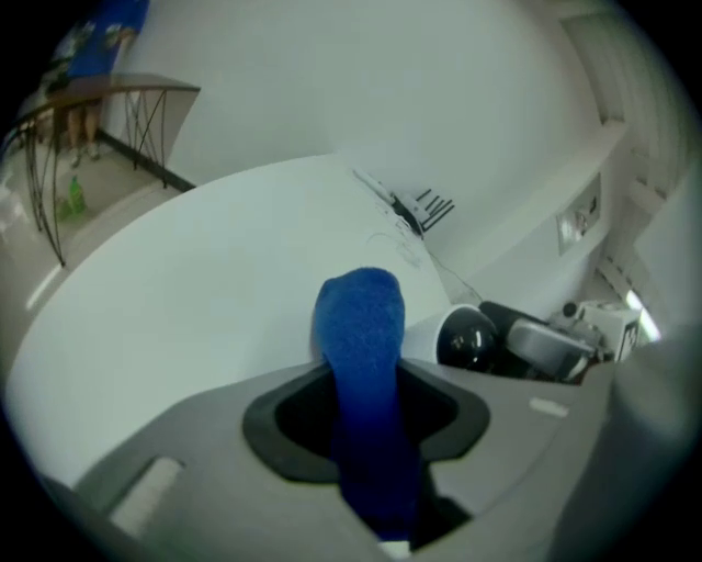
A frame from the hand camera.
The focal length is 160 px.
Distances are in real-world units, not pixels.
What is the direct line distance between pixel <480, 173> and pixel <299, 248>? 44.6in or so.
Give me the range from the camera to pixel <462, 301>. It's roughly 45.4in from the lens.
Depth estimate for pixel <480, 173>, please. Roughly 29.0in from the viewpoint.
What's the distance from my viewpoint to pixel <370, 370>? The camera is 3.6in from pixel <370, 370>.
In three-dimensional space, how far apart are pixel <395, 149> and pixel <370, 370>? Around 38.2in, point to point.
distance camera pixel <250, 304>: Close to 4.4in.
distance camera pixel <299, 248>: I'd say 7.3in.
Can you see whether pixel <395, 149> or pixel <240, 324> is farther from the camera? Pixel <395, 149>.
